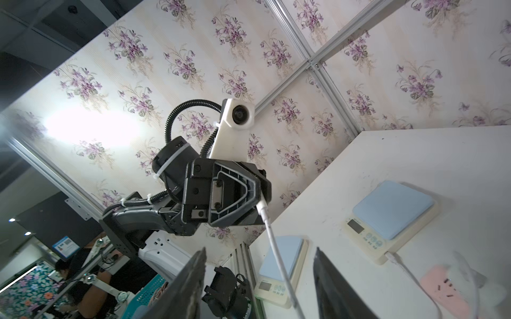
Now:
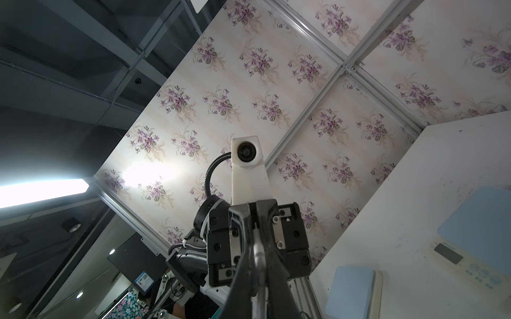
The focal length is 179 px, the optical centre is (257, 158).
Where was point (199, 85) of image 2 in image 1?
[161, 37]
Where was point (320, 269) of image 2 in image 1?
[259, 240]
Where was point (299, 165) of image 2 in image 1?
[256, 145]
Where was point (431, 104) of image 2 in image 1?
[368, 113]
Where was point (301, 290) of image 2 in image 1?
[240, 258]
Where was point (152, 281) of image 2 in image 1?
[77, 246]
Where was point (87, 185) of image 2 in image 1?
out of view
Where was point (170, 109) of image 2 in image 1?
[121, 56]
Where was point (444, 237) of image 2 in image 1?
[355, 214]
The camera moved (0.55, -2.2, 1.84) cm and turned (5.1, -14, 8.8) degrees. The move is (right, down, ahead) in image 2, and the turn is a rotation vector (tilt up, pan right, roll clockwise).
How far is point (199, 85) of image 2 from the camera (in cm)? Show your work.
Same point in image 1: (161, 37)
Lens distortion: small, but non-square pixels can throw off triangulation
Estimated depth ≈ 75.2 cm
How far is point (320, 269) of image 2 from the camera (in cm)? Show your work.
Same point in image 1: (259, 240)
Lens distortion: small, but non-square pixels can throw off triangulation
Estimated depth ≈ 66.0 cm
